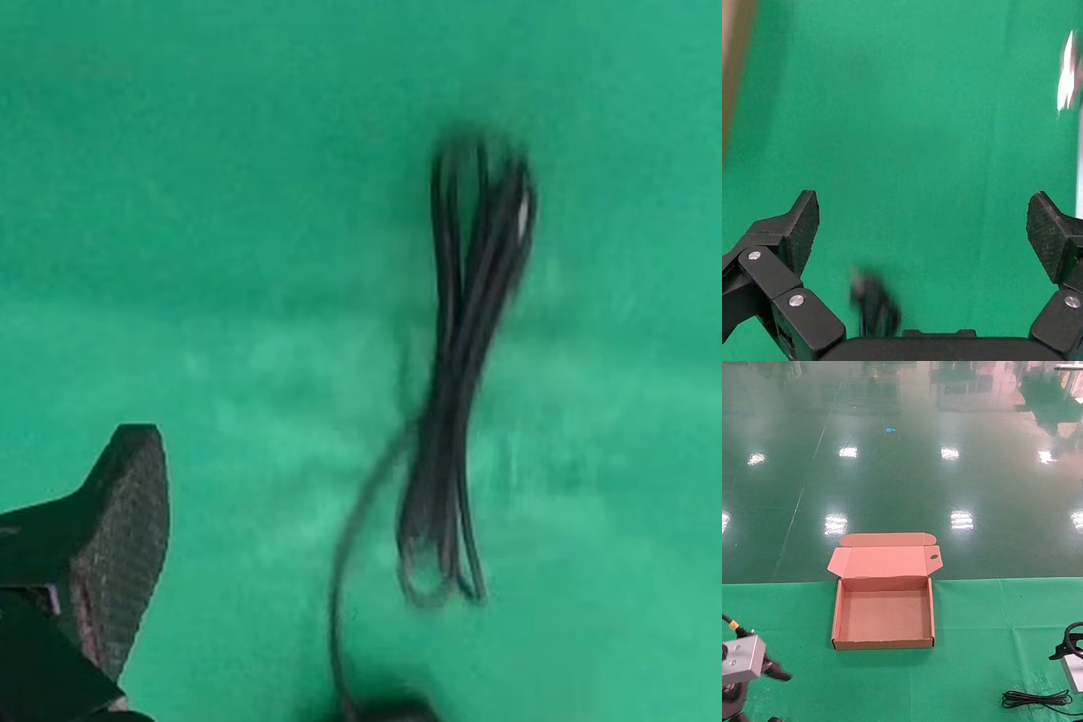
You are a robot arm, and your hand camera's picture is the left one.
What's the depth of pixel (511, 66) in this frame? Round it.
11 in
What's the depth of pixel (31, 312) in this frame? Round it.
11 in
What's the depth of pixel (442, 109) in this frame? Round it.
11 in
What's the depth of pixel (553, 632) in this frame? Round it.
12 in
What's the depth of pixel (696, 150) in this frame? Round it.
12 in
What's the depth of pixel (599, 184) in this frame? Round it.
12 in
